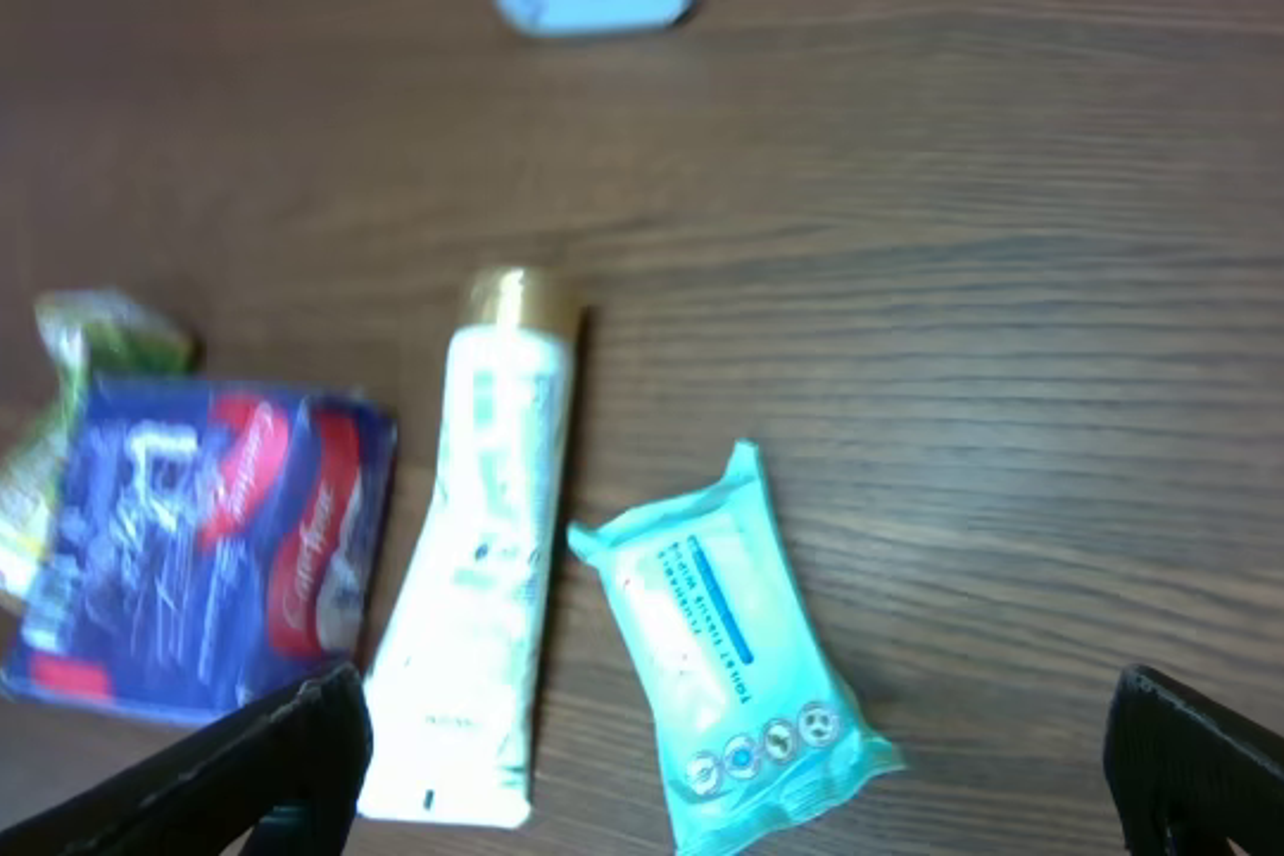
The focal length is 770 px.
Measured across, the purple pack at (203, 581) comes to 121 millimetres.
Taking depth into account, the purple pack at (203, 581) and the pale green printed packet at (773, 750) are 215 millimetres apart.
The white tube at (450, 678) is at a depth of 280 millimetres.
